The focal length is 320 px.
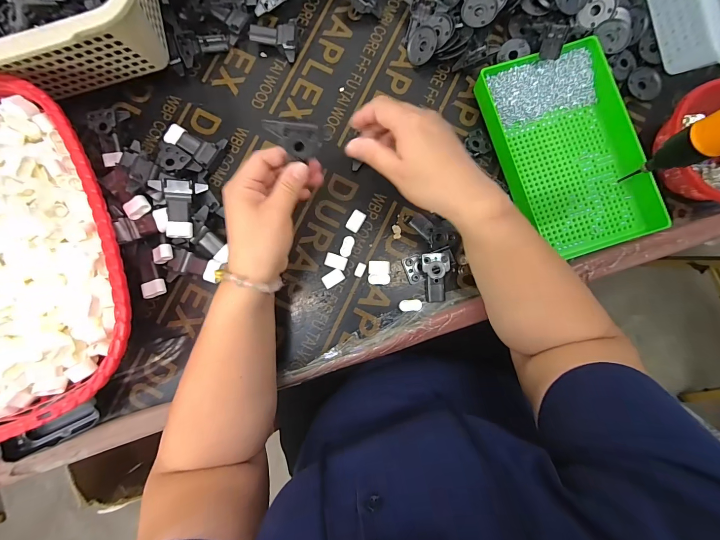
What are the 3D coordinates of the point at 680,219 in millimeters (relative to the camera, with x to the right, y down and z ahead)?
(404, -64, 404)

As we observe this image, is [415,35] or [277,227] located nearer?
[277,227]

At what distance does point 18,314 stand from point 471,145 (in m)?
0.522

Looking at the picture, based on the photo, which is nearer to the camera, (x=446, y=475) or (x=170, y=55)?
(x=446, y=475)

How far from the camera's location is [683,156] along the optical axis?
0.287 m

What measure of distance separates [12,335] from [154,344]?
121 millimetres

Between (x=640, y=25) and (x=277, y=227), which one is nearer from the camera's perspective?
(x=277, y=227)

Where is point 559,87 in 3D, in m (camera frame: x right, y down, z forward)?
(0.248, -0.227, 0.397)

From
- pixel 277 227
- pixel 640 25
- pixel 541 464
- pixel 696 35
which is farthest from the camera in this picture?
pixel 640 25

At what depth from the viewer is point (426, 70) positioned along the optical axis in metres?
0.425

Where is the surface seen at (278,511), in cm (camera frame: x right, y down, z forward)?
(-6.6, 19.5, 25.9)

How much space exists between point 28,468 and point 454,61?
70.7cm

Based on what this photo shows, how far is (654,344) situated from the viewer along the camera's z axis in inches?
43.83

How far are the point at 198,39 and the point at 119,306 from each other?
346 mm

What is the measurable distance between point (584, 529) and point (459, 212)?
22.9cm

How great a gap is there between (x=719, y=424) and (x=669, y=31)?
1166 millimetres

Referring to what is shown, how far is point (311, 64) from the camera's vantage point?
0.422 meters

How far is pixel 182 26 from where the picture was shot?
411 mm

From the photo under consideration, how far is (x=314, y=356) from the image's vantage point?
391mm

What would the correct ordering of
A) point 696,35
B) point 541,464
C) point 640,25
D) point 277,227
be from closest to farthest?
1. point 541,464
2. point 277,227
3. point 696,35
4. point 640,25

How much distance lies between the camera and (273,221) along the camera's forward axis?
0.983 ft

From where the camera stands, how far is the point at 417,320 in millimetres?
392

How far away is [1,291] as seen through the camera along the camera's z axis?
1.008 ft
